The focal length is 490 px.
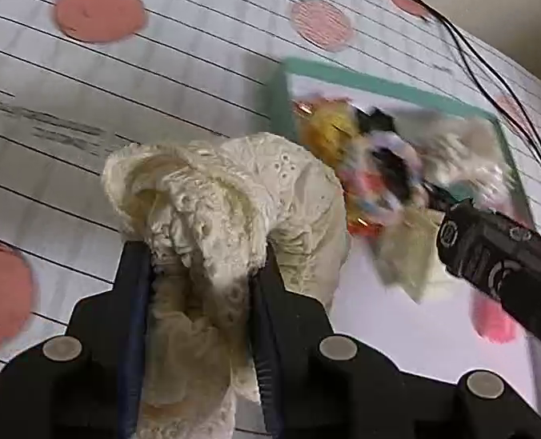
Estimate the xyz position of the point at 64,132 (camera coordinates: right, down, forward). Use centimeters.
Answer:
(-11.8, -4.8, 26.1)

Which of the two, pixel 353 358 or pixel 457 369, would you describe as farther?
pixel 457 369

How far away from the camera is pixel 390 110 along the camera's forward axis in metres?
0.386

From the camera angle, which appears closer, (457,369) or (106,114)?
(106,114)

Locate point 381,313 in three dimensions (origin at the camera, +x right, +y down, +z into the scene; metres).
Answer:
(0.071, 0.060, 0.305)

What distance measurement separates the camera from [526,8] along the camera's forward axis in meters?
0.544

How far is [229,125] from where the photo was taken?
316mm

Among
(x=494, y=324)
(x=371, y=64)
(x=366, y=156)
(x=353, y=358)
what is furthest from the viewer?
(x=371, y=64)

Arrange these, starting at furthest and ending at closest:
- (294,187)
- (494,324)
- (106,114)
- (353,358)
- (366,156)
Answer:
(494,324) > (366,156) > (106,114) > (294,187) > (353,358)

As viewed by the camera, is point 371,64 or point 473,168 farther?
point 371,64

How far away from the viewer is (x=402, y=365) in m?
0.296

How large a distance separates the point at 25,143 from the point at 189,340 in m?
0.193

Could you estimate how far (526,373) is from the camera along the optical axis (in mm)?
344

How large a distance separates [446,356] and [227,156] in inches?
10.05

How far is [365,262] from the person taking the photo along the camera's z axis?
1.036ft

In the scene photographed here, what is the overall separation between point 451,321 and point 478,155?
118 mm

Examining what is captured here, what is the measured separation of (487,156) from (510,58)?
1.031 ft

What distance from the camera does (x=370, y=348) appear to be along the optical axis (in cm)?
8.5

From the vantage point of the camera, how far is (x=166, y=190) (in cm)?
11.0

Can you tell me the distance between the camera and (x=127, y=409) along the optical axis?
0.075m

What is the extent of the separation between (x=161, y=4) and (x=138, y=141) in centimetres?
12.7

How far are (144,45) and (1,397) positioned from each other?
0.959 ft

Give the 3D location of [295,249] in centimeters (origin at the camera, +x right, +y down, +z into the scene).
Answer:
(0.7, 0.8, 13.9)
